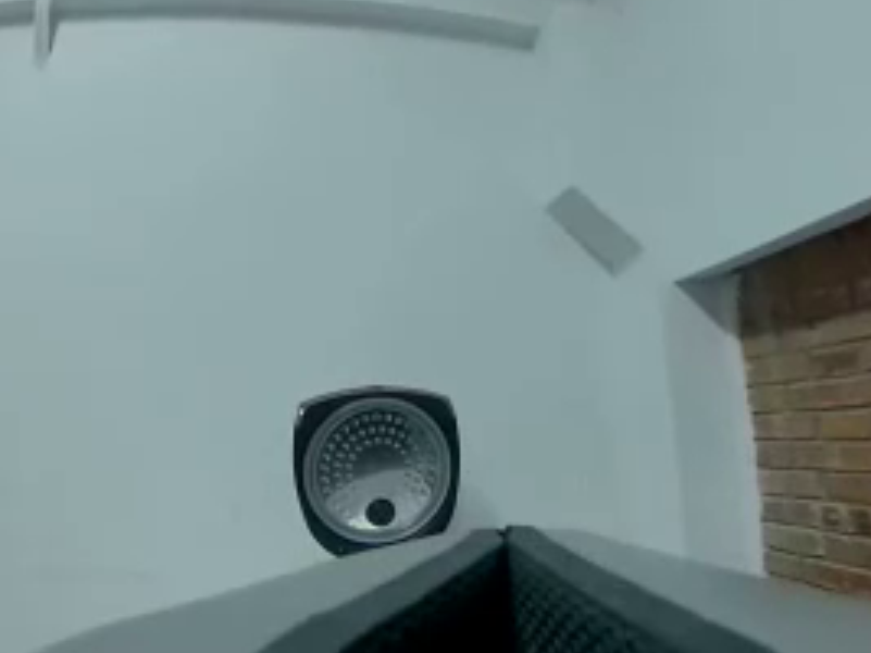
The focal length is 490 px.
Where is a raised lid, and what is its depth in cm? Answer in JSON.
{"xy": [380, 471], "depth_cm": 74.2}
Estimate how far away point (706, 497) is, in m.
0.934
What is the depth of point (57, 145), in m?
0.805
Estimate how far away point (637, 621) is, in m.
0.069
